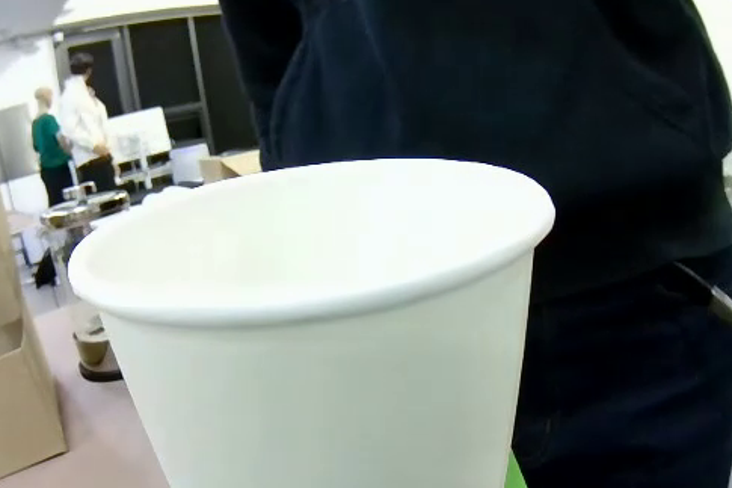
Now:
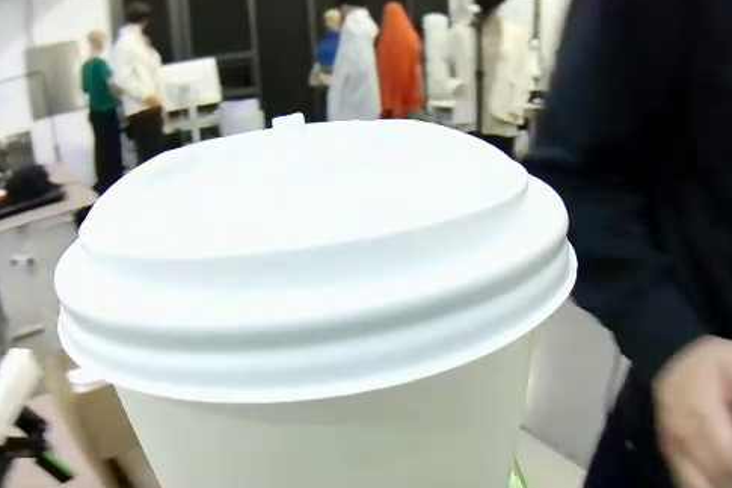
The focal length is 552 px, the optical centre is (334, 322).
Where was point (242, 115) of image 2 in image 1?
[193, 162]
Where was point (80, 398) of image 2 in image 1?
out of view
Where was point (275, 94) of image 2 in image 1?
[227, 143]
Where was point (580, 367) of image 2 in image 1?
hidden
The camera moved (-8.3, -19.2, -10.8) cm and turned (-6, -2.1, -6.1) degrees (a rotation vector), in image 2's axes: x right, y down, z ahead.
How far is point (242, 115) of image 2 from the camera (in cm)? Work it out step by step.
Same point in image 1: (193, 162)
Lens distortion: too large to triangulate
Depth by eye ≈ 459.4 cm
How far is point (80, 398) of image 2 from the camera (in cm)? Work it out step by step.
Same point in image 1: out of view, so can't triangulate
Depth by eye ≈ 47.6 cm
